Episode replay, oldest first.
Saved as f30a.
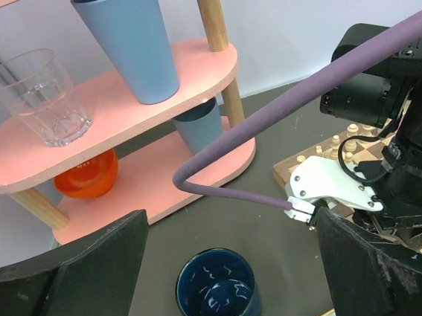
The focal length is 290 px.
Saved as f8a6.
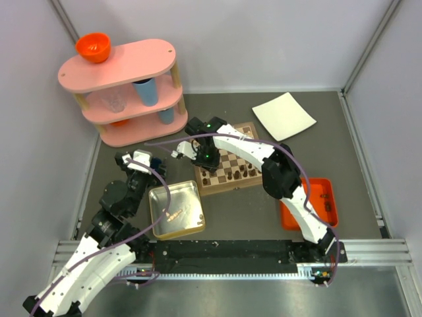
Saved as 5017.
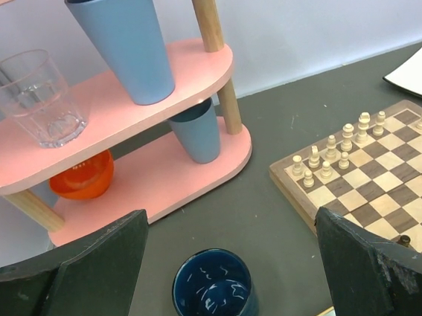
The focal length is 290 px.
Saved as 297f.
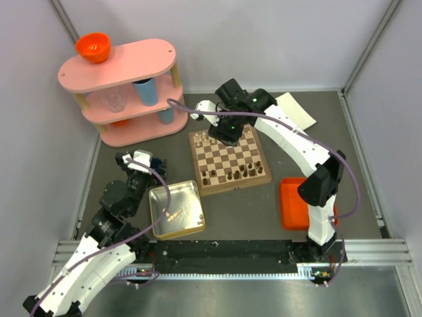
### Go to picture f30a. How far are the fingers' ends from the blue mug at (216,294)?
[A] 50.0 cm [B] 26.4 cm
[B] 26.4 cm

